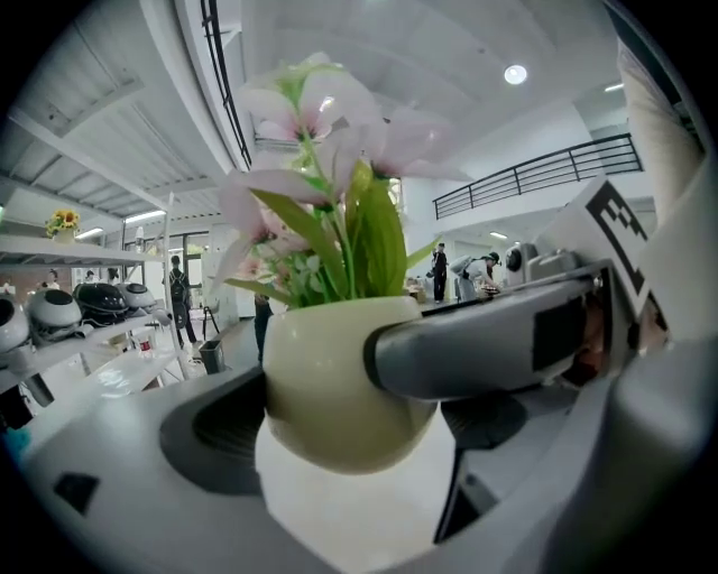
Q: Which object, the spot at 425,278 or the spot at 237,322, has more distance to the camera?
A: spot at 425,278
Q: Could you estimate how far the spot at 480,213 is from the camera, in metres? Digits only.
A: 4.16
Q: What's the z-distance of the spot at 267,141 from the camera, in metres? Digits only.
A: 3.63
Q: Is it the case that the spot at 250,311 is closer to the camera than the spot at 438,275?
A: Yes.
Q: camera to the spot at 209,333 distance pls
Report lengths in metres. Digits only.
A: 2.79
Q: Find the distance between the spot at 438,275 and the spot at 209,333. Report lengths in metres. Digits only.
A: 6.04
